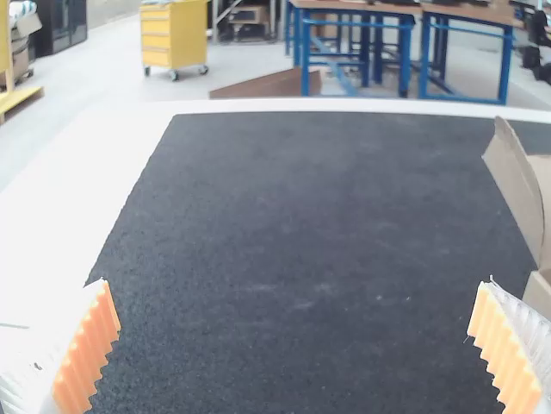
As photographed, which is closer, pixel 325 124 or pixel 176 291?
pixel 176 291

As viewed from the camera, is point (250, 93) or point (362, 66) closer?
point (250, 93)

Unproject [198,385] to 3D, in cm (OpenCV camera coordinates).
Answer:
(-7.4, 12.7, 33.2)

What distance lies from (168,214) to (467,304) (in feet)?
1.184

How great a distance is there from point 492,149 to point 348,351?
205 mm

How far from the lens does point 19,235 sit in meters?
0.527

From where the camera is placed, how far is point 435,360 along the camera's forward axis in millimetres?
356

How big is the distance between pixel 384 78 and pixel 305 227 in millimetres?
3885

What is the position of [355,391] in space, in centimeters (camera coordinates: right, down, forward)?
(4.3, 13.0, 33.1)

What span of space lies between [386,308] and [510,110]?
2.832 feet

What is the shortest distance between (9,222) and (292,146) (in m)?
0.471

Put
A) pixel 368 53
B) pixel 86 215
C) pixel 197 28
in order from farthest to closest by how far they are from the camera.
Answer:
pixel 197 28
pixel 368 53
pixel 86 215

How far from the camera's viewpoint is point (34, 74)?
5378 mm

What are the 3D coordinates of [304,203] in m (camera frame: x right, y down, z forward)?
(0.009, -0.015, 0.592)

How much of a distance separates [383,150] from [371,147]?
0.080 feet

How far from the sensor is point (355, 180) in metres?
0.656

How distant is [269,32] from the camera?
6231 millimetres

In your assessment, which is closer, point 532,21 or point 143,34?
point 143,34

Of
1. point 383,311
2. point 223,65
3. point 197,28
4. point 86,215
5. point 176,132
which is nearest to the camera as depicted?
point 383,311

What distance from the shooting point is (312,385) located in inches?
13.22

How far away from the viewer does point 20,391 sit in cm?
7.8

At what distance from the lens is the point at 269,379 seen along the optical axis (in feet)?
1.119

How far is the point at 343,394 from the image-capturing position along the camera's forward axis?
1.075ft
